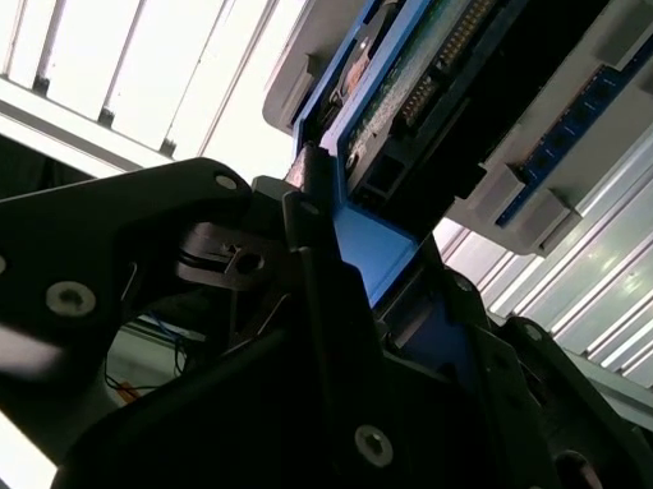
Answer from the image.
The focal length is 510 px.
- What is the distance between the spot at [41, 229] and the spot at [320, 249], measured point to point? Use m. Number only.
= 0.048
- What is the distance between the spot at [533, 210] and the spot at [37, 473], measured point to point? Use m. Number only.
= 0.317
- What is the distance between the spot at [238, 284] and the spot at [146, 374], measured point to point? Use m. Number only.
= 1.337
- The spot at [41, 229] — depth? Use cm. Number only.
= 7.8
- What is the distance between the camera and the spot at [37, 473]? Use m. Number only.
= 0.062
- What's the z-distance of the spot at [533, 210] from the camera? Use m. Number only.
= 0.326
